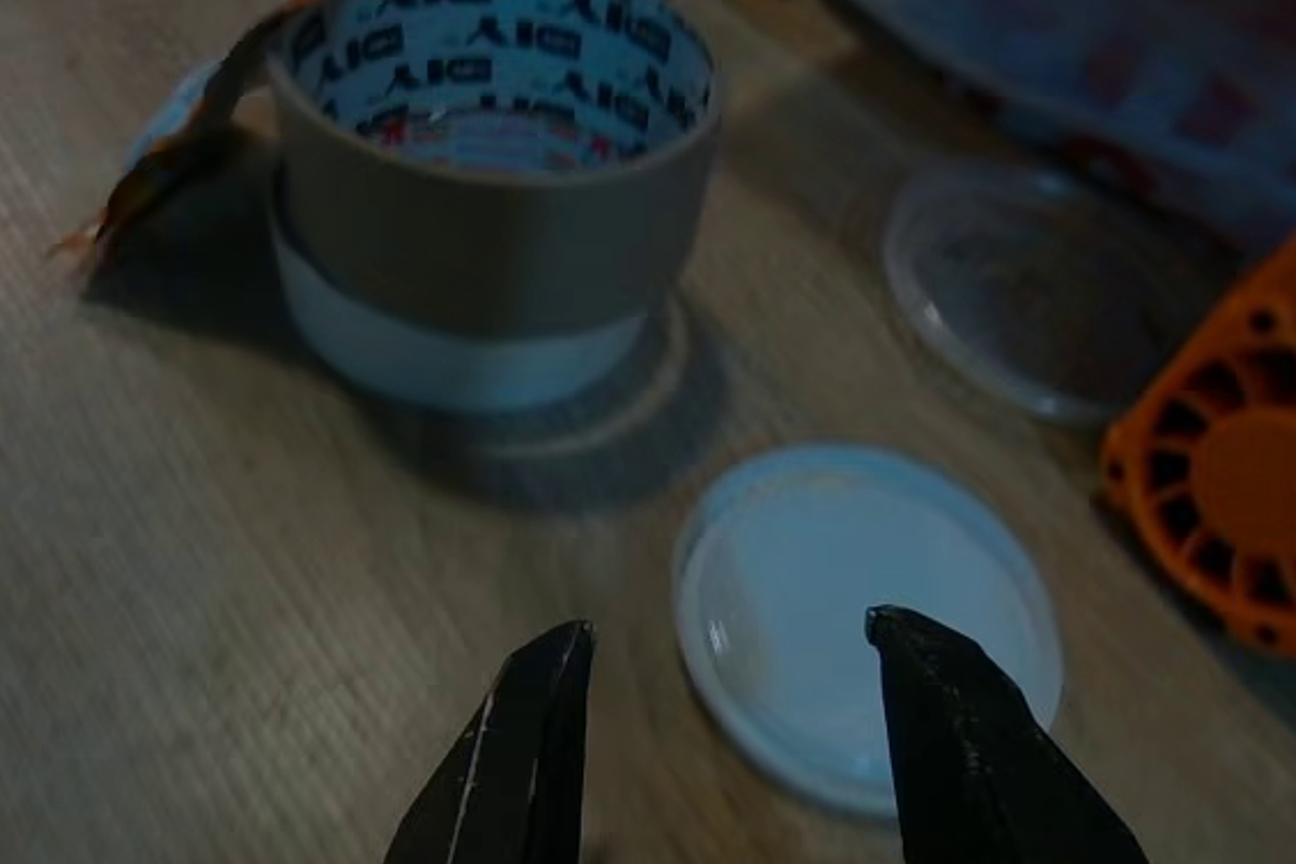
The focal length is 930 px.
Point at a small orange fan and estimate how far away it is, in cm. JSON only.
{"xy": [1242, 467], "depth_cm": 16.8}
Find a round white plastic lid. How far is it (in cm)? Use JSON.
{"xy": [810, 536], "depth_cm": 17.7}
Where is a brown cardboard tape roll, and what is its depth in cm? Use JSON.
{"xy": [502, 116], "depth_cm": 20.5}
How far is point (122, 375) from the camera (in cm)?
16.8
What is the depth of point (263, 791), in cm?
13.2
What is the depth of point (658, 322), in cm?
20.2
